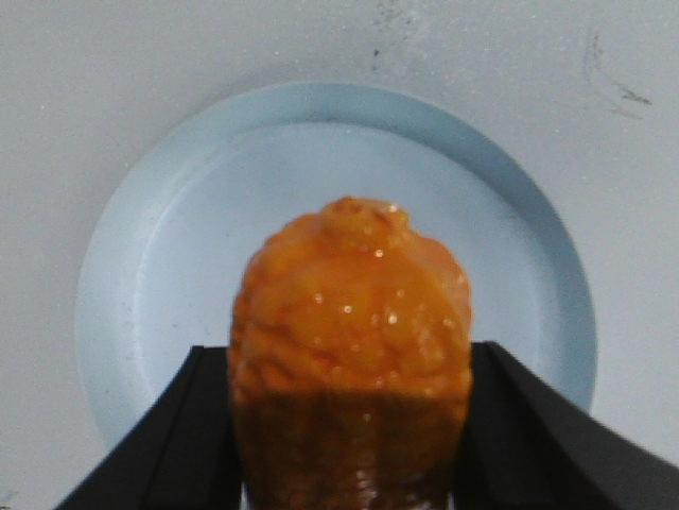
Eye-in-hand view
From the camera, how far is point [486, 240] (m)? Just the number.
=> 0.194
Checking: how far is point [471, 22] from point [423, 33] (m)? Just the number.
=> 0.017
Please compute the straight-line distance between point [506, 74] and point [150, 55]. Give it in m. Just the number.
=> 0.135
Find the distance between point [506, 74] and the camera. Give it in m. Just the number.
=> 0.187
